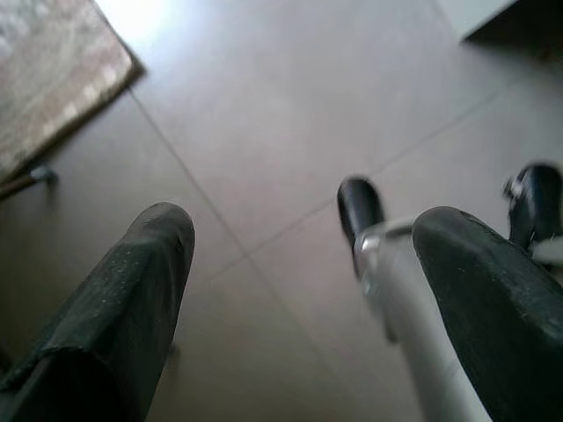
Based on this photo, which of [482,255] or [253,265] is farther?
[253,265]

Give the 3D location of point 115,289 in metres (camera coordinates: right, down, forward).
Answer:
(-0.029, 0.013, 0.061)

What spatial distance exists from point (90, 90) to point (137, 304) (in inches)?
28.13

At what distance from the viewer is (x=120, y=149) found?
0.671 metres

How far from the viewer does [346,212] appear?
1.863 ft

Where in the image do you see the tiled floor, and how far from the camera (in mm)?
(290, 114), 634 mm

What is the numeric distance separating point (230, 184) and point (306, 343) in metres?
0.351

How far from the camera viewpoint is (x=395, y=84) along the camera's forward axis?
0.613 meters

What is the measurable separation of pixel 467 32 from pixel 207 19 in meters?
0.426

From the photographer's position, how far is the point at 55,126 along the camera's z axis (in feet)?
2.171

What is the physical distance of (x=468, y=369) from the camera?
7.8 cm

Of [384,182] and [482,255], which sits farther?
[384,182]

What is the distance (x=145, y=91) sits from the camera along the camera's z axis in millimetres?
646

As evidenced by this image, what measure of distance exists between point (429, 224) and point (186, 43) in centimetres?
64.6

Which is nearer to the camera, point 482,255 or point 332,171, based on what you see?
point 482,255

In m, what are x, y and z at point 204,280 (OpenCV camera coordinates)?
(-0.164, 0.135, 0.707)

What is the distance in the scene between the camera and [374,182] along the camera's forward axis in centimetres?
64.1

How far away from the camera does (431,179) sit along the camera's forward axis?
2.082ft
